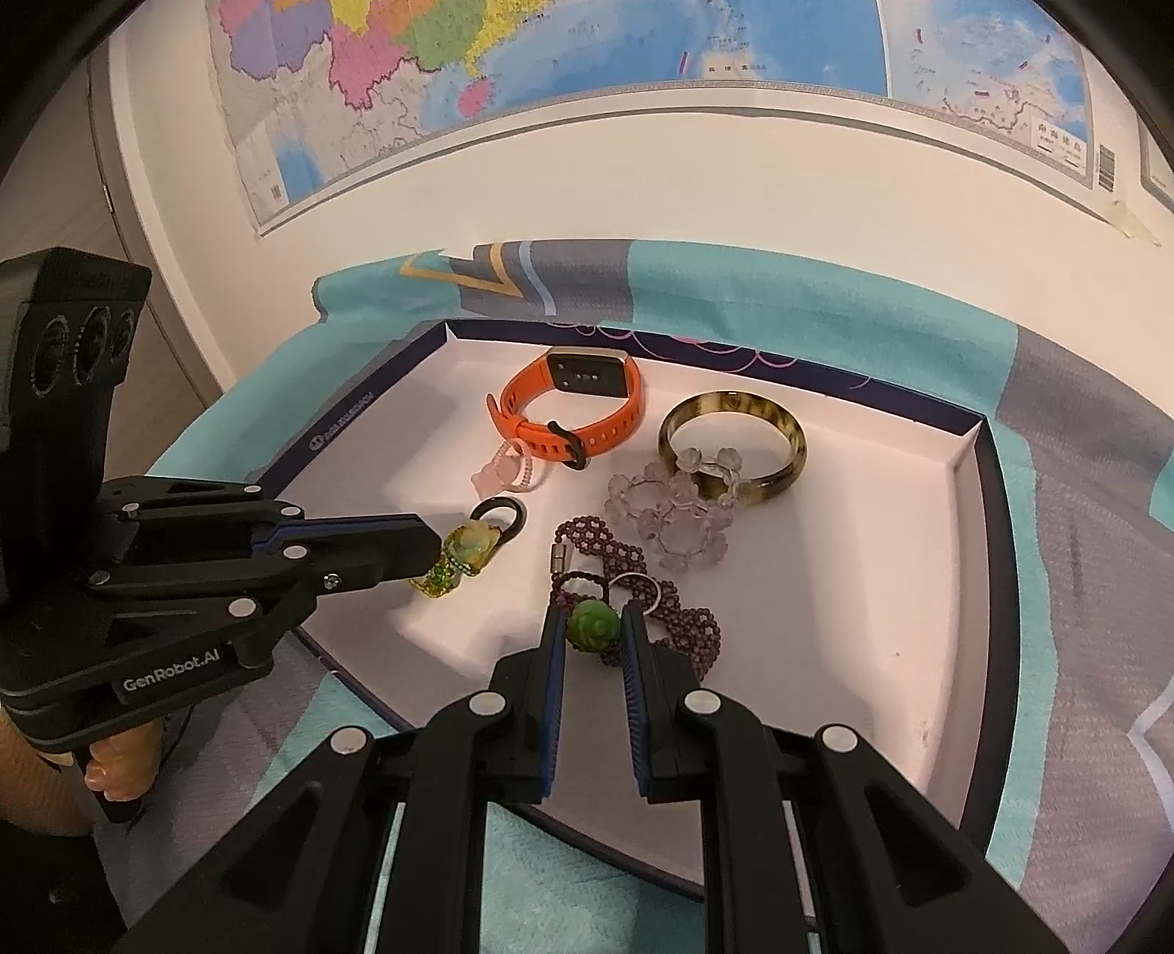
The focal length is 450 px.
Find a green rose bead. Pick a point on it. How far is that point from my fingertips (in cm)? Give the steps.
Where the fingertips would meet: at (592, 632), depth ≈ 12.9 cm
Green rose bead: at (593, 627), depth ≈ 12.3 cm
Forward = object depth − fingertip depth = 12.3 − 12.9 = -0.6 cm
Right of the fingertips ≈ 0.0 cm
Down from the fingertips ≈ -0.3 cm
Distance = √(forward² + right² + down²) = √((-0.6)² + 0.0² + (-0.3)²) = 0.7 cm
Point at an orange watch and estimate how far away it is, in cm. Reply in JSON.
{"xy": [605, 372], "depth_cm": 20.5}
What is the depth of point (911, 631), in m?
0.12
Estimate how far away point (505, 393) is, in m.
0.20
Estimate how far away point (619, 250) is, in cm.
26.4
